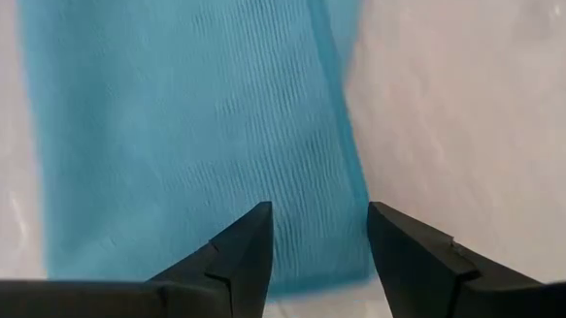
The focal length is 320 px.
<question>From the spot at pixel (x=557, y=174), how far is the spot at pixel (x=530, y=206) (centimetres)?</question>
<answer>roughly 1.8cm</answer>
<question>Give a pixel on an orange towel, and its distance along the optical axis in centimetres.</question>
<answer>not found</answer>
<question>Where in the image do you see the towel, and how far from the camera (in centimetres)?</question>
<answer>(x=194, y=125), 14.8cm</answer>
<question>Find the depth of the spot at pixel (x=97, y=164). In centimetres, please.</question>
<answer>roughly 14.9cm</answer>
